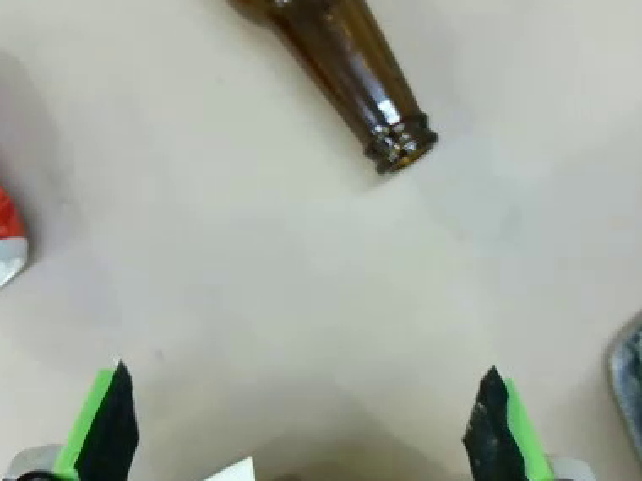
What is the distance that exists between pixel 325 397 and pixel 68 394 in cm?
11.1

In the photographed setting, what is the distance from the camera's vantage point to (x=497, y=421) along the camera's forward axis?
0.404 ft

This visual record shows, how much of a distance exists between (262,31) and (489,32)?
9.7 cm

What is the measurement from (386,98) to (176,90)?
3.76 inches

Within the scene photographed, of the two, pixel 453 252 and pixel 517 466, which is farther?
pixel 453 252

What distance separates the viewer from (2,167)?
0.833 feet

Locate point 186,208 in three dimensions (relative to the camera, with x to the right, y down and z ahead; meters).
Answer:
(-0.055, -0.013, 0.247)

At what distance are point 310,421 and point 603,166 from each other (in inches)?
6.30

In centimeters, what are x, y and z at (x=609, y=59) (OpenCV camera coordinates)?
(12.7, -7.8, 24.1)

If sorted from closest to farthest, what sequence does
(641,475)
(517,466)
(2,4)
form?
(517,466) < (641,475) < (2,4)

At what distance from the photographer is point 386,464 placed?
23.5 cm

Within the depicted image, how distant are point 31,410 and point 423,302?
0.579ft

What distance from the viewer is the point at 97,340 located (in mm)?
245

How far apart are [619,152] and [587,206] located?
1.12 inches

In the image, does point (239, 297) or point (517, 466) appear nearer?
point (517, 466)

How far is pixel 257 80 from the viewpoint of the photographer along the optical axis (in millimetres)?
249

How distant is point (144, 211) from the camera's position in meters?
0.25

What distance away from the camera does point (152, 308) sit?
245mm

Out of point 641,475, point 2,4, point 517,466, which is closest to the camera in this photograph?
point 517,466

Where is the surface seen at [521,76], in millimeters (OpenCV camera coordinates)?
(85, -68, 243)

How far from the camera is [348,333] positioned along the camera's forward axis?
0.786 feet

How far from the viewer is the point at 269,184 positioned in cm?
24.6
